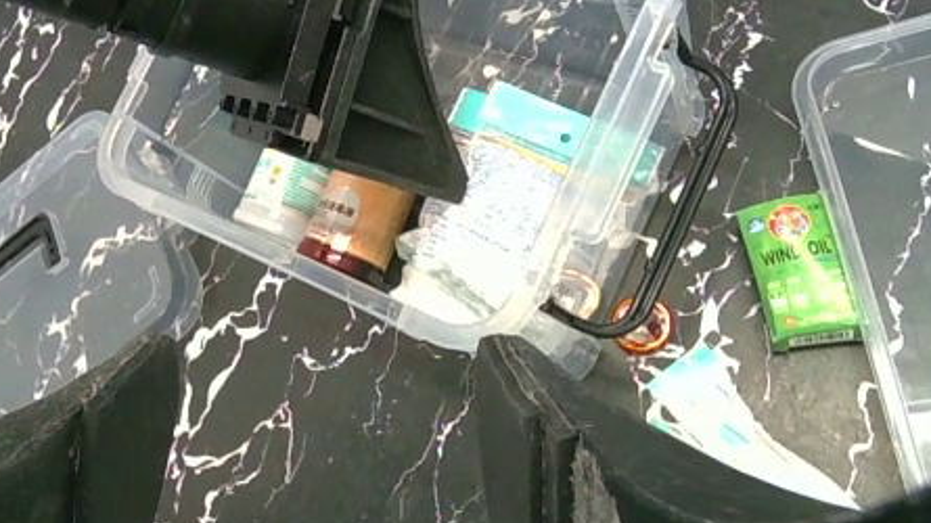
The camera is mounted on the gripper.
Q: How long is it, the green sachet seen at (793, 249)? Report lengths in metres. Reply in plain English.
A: The real-world length of the green sachet seen at (793, 249) comes to approximately 0.059 metres.
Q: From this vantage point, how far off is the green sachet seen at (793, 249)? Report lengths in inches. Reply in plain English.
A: The green sachet seen at (793, 249) appears at a camera distance of 12.6 inches.
